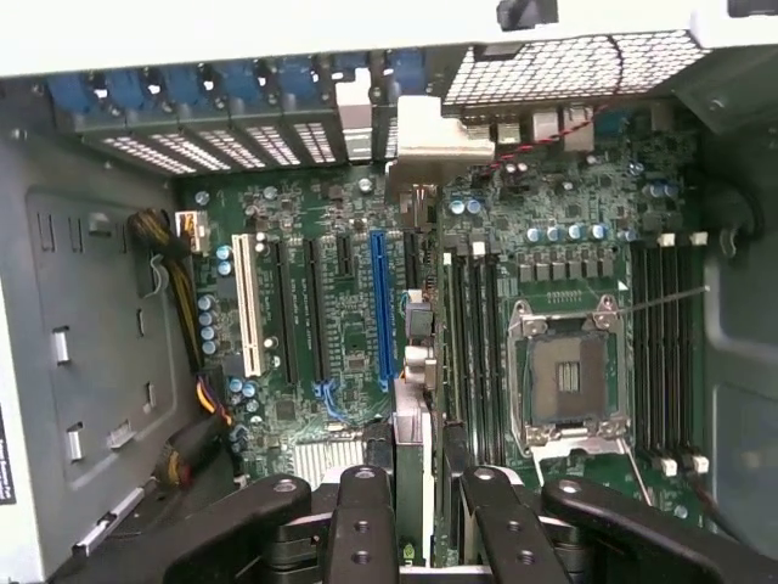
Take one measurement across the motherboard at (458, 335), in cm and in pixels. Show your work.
Real size: about 31.2 cm
Edge pixels: (207, 356), (699, 315)
Size in the image = sqrt((699 - 207)^2 + (356 - 315)^2) = 494 px
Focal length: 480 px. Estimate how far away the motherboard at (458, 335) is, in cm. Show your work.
Distance from the camera = focal length * real size / size in the image = 480 * 31.2 / 494 = 30.3 cm
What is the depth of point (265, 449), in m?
0.301
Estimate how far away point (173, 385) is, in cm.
26.9
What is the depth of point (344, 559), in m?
0.074
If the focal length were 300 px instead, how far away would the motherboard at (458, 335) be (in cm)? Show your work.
Distance from the camera = focal length * real size / size in the image = 300 * 31.2 / 494 = 18.9 cm
